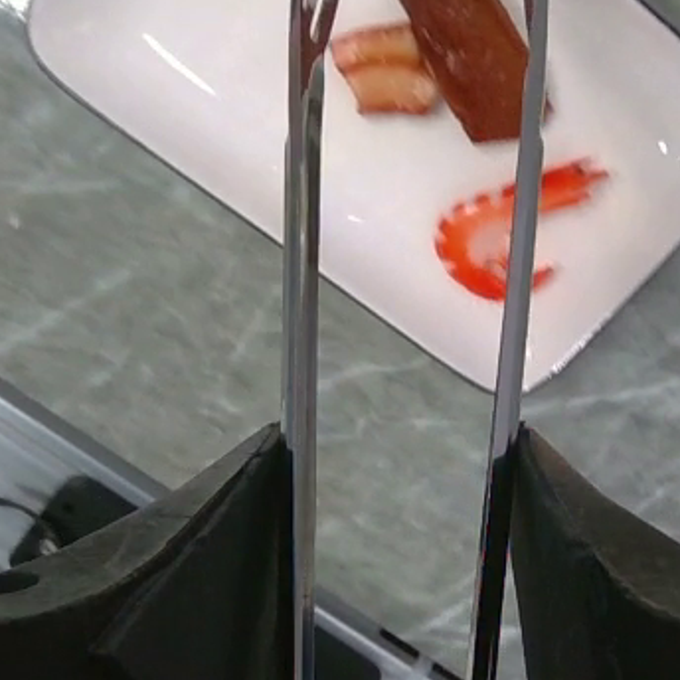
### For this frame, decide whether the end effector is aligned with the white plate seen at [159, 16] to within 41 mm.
No.

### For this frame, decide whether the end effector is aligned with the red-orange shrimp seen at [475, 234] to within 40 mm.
No.

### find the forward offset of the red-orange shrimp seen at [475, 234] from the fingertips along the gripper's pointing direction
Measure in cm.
Approx. 15.7 cm.

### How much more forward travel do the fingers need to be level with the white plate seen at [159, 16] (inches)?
Approx. 8.0 in.

